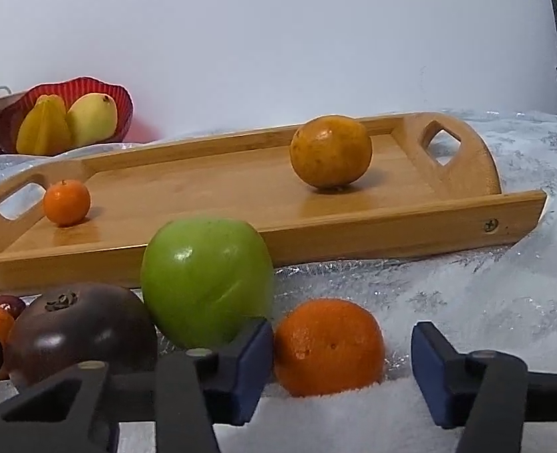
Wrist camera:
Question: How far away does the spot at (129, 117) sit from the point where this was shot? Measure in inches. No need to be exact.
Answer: 28

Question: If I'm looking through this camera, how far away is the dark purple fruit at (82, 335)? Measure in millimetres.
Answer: 167

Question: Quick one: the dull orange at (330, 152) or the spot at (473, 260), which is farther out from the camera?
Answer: dull orange at (330, 152)

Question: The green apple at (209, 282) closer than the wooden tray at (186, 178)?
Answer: yes

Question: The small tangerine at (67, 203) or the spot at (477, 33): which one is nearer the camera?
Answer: small tangerine at (67, 203)

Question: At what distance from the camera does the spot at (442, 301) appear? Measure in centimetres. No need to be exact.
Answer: 21

